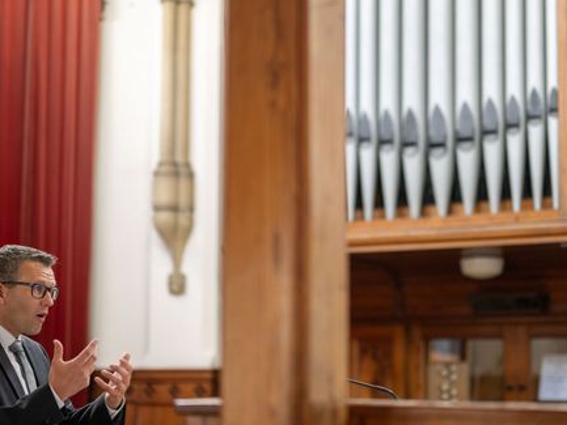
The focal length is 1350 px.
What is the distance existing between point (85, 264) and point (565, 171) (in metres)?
2.64

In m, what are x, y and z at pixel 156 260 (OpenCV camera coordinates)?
(-0.67, 0.26, 7.16)

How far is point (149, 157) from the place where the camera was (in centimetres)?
730

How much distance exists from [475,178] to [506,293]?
0.82 metres

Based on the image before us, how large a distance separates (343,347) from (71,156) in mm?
4606

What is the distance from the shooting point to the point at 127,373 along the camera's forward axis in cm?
443

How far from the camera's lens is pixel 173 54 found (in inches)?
284

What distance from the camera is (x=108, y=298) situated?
729cm

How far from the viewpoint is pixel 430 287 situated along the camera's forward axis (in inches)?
278

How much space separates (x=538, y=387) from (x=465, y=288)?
2.14 feet

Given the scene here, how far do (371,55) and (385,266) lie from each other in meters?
1.10

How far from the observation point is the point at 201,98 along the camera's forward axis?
7249 mm

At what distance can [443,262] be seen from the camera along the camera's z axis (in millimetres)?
6814

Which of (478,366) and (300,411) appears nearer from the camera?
(300,411)

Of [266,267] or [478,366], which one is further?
[478,366]

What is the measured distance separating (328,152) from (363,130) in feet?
12.6

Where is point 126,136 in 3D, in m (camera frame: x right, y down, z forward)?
(-0.86, -0.41, 7.38)

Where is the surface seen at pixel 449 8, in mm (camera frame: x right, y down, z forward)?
(812, -997, 6535)

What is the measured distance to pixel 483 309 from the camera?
22.5 ft

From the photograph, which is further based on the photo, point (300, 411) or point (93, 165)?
point (93, 165)

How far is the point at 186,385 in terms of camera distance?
6.94 metres
